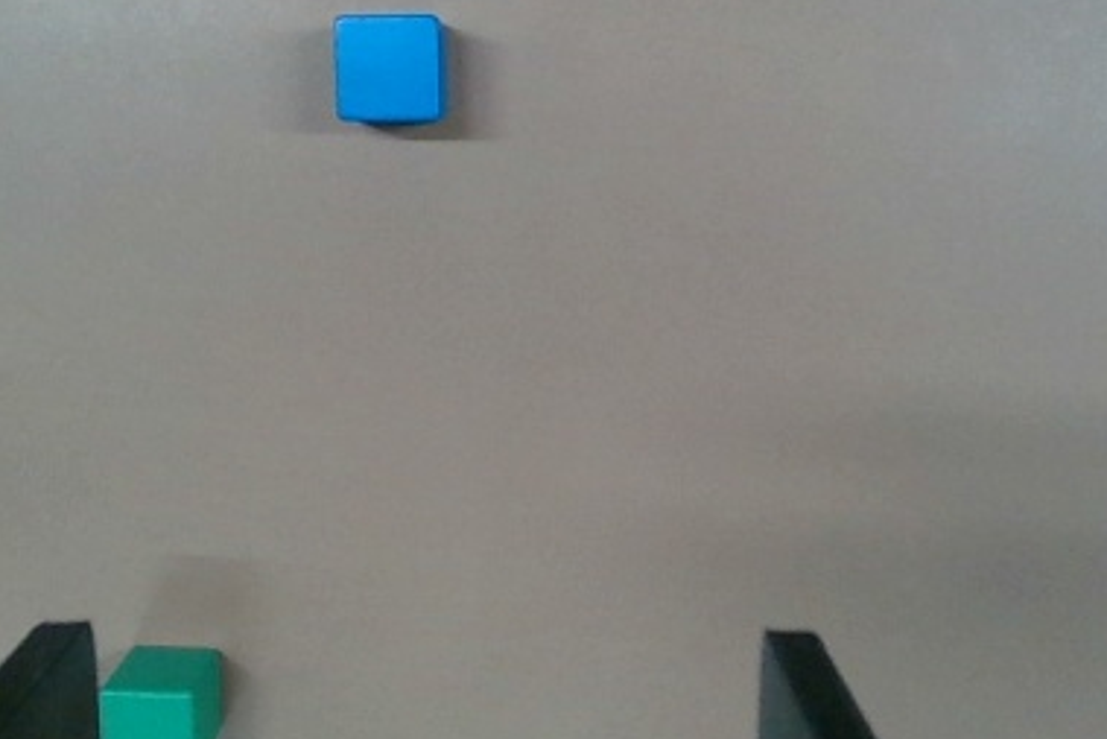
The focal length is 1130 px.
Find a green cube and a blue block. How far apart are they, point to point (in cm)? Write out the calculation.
Green cube: at (162, 702), depth ≈ 56.9 cm
Blue block: at (387, 54), depth ≈ 53.3 cm
Gap in the image plane ≈ 34.3 cm
Depth gap = 56.9 - 53.3 = 3.6 cm
Total distance = sqrt(gap in the image plane^2 + depth gap^2) = sqrt(34.3^2 + 3.6^2) = 34.5 cm
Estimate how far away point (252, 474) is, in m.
0.60
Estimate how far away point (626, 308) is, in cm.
59.0
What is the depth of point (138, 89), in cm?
58.3
